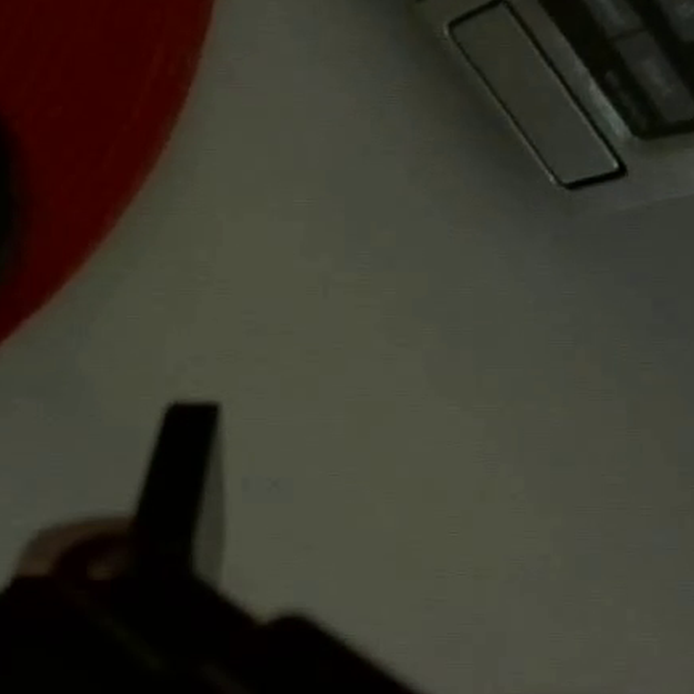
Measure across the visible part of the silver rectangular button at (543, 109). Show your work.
Actual size: about 6.2 cm
Edge pixels: (473, 13), (594, 179)
Apparent size = sqrt((594 - 473)^2 + (179 - 13)^2) = 205 px
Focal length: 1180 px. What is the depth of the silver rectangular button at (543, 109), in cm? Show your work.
Depth = focal length * actual size / apparent size = 1180 * 6.2 / 205 = 35.7 cm
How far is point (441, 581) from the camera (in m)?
0.367
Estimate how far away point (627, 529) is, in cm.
40.9
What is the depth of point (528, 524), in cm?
38.7
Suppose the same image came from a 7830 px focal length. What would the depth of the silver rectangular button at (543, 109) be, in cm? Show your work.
Depth = focal length * actual size / apparent size = 7830 * 6.2 / 205 = 236.8 cm
